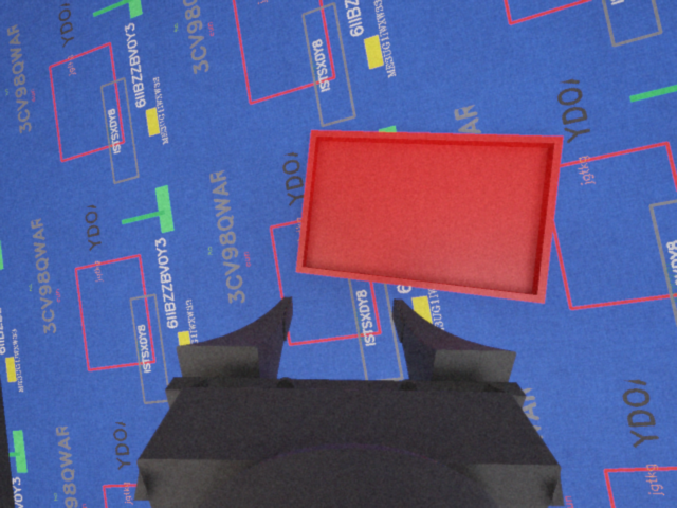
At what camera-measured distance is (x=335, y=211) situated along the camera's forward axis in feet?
0.76

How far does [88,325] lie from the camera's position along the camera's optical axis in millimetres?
281

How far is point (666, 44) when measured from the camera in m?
0.19

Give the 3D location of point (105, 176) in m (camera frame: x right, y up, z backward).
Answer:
(-0.218, 0.073, -0.280)

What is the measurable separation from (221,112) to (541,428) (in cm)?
34.1

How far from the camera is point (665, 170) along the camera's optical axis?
0.19 meters

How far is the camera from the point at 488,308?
211 millimetres

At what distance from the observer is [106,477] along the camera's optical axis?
10.81 inches

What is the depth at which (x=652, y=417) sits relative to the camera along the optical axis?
191mm

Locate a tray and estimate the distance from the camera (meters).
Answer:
(432, 211), 0.217 meters

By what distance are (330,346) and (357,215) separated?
10.4 centimetres

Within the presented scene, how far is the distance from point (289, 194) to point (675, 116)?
0.26 meters

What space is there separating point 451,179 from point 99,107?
0.32 meters

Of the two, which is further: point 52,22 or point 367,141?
point 52,22

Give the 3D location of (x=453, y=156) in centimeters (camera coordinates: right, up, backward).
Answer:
(8.2, 7.0, -21.5)

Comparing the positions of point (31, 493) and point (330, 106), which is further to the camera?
point (31, 493)

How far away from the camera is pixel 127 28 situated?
277mm

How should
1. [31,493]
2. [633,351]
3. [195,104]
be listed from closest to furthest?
1. [633,351]
2. [195,104]
3. [31,493]
